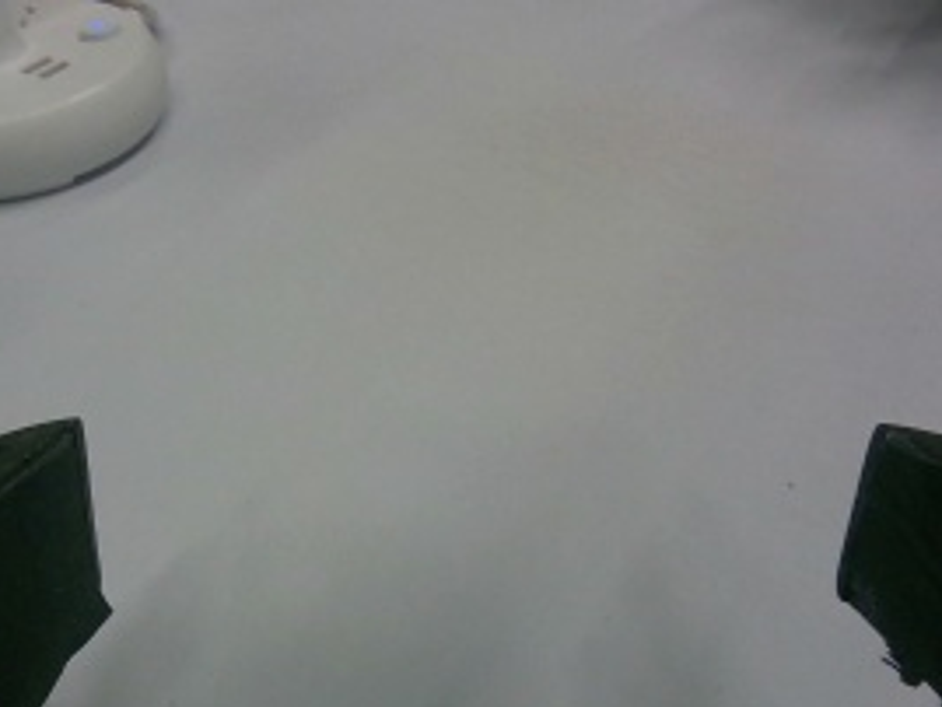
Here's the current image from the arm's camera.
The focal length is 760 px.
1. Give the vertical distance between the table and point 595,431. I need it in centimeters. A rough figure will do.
0 cm
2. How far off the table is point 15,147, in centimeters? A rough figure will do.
2 cm
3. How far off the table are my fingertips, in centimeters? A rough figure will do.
5 cm
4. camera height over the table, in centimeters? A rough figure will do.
14 cm
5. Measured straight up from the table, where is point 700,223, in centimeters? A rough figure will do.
0 cm
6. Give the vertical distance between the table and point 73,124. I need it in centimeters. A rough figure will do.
2 cm
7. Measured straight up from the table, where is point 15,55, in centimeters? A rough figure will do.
3 cm
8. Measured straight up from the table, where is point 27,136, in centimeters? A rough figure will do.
2 cm
